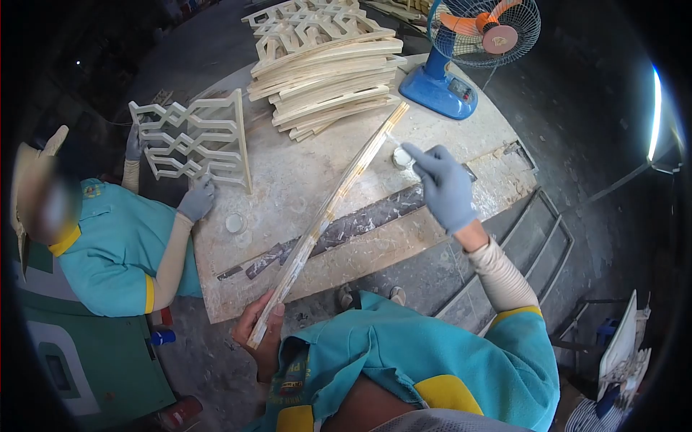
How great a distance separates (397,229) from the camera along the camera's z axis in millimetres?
590

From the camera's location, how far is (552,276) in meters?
1.26

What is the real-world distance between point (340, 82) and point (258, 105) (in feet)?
1.38

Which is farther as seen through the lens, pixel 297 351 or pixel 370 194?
pixel 370 194

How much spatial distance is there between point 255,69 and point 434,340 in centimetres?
55.9

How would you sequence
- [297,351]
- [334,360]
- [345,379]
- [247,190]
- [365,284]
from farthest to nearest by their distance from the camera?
[365,284] > [247,190] > [297,351] > [334,360] > [345,379]

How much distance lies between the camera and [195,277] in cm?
60.9

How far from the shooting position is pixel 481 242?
279 mm

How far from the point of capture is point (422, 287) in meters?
1.33

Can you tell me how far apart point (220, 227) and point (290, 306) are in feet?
3.03

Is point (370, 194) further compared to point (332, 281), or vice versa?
point (370, 194)

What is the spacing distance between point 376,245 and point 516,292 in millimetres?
371

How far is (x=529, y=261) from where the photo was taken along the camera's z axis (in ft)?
4.28

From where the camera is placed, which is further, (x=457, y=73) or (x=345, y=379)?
(x=457, y=73)

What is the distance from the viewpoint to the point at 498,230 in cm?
137.1

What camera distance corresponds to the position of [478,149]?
0.64m

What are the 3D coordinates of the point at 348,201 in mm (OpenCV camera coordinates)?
(-7, -51, 615)

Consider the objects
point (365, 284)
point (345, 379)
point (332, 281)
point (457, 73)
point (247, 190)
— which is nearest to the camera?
point (345, 379)

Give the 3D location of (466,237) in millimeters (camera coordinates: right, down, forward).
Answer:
(164, 25, 282)

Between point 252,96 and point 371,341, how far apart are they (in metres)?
0.55

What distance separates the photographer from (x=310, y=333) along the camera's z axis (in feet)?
0.91

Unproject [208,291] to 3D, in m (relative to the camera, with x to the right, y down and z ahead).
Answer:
(-0.451, 0.228, 0.570)

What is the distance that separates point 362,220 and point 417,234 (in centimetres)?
15.3
